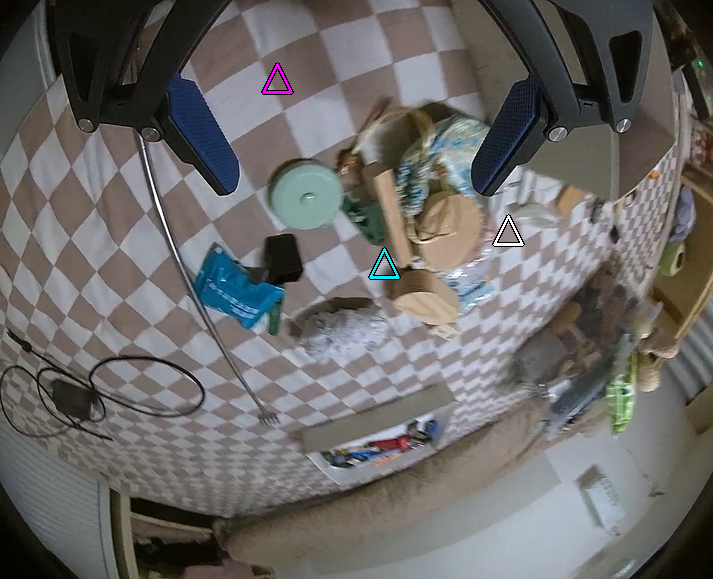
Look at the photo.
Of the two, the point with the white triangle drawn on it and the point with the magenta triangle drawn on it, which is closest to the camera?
The point with the magenta triangle drawn on it
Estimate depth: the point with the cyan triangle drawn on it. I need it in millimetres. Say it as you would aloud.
Two hundred fifty-one millimetres
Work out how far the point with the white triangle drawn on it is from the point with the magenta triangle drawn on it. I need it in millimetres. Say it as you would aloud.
Two hundred seventy-five millimetres
